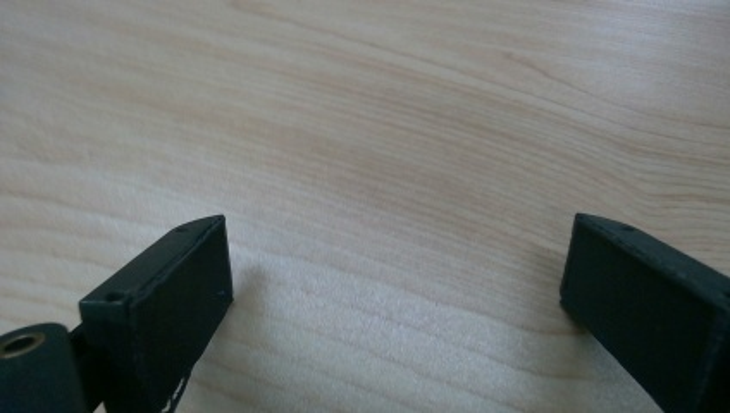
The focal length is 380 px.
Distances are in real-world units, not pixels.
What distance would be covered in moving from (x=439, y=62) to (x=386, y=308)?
0.093 meters

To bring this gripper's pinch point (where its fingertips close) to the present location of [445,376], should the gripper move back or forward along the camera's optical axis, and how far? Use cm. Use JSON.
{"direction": "back", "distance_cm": 2.2}

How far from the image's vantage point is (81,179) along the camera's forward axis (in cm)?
12.0

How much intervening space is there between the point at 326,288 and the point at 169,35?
0.126 meters

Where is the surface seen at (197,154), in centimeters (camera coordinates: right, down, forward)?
(-5.5, -1.7, 12.3)

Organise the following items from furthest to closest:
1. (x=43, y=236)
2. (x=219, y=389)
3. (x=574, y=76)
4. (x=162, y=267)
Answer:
1. (x=574, y=76)
2. (x=43, y=236)
3. (x=219, y=389)
4. (x=162, y=267)

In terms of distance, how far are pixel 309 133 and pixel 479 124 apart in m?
0.057

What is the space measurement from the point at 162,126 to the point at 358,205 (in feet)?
0.247

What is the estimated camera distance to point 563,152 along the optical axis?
0.119m

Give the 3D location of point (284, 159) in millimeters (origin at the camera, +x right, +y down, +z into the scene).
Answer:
(-26, -15, 121)

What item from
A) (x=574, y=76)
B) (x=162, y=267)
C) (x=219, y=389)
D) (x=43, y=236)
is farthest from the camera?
(x=574, y=76)

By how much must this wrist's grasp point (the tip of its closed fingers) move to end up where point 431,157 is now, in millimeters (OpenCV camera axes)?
(13, -22, 7)

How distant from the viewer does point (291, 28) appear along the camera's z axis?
0.151m

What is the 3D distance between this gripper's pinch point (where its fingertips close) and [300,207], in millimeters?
29

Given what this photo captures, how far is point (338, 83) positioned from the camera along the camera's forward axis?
13.6cm

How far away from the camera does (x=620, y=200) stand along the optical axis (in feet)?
0.363

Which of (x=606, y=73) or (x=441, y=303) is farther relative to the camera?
(x=606, y=73)

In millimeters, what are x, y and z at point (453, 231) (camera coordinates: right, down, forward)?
(26, 7, 108)

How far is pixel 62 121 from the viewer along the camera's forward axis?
0.131 m

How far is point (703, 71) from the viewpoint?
0.134 meters

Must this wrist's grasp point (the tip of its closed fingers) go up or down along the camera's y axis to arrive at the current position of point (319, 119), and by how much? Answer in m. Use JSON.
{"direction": "up", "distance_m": 0.036}

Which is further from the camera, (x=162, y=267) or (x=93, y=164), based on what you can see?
(x=93, y=164)

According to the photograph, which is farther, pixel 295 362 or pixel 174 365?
pixel 295 362

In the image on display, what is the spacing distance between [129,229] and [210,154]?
3.3cm

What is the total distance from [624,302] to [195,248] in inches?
3.19

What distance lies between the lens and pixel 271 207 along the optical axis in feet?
0.371

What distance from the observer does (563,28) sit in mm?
147
